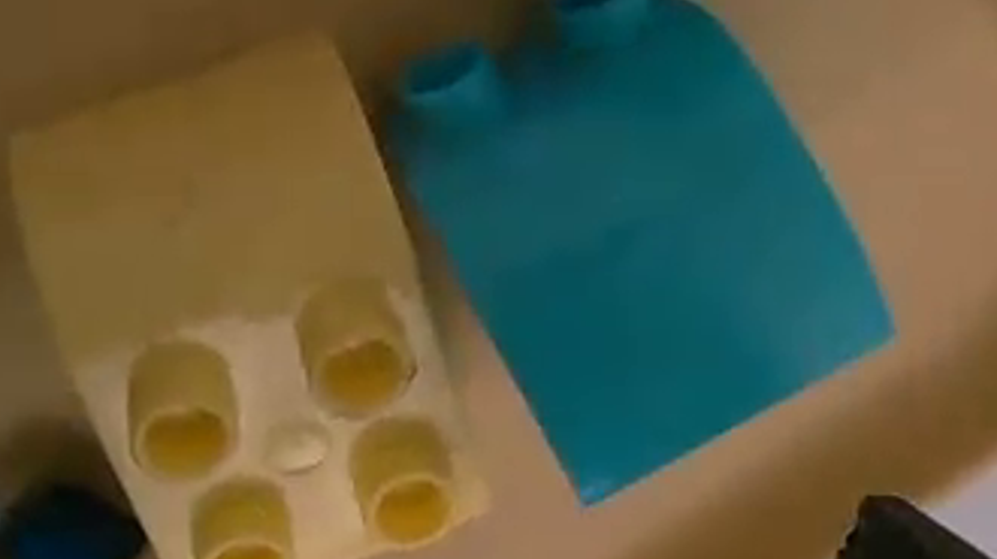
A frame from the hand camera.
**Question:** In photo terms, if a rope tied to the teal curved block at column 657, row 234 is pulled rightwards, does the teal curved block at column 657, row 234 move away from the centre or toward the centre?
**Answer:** away from the centre

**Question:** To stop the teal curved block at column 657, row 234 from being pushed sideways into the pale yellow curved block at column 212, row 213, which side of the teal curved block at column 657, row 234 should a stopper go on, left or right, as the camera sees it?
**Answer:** left

